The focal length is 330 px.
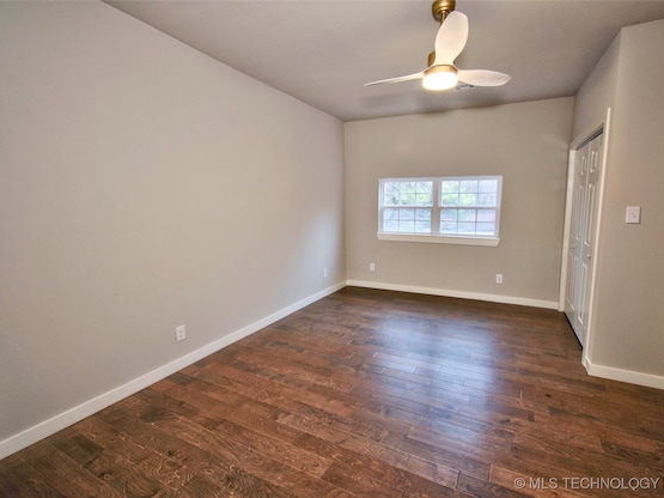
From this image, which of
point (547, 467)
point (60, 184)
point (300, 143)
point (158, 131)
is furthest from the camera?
point (300, 143)

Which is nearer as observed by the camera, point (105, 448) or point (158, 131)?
point (105, 448)

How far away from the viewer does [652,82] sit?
2.14m

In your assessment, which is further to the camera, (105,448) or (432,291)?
(432,291)

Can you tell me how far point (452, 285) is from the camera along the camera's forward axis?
14.9ft

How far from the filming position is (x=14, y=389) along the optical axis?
186 centimetres

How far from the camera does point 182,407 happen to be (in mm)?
2248

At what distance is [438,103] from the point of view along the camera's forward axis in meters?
3.97

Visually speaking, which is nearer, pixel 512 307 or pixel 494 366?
pixel 494 366

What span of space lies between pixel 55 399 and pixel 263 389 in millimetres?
1215

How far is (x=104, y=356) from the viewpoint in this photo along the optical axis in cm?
224

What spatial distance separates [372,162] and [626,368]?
3.64 m

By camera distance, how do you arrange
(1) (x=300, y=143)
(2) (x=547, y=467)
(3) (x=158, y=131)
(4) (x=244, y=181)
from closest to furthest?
(2) (x=547, y=467)
(3) (x=158, y=131)
(4) (x=244, y=181)
(1) (x=300, y=143)

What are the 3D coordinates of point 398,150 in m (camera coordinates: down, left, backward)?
(-1.39, -0.95, -4.66)

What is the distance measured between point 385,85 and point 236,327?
9.25 feet

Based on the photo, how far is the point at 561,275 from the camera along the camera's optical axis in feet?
12.7

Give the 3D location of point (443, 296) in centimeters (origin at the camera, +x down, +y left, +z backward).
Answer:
(66, -156, -460)

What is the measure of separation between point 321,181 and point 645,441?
12.6 ft

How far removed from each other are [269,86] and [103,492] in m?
3.38

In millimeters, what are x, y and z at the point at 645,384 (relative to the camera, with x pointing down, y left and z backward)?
(987, -2280, -2344)

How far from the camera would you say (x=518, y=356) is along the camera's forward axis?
2.83 m

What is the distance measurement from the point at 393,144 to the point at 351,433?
3.83m

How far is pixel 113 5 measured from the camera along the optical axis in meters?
2.11
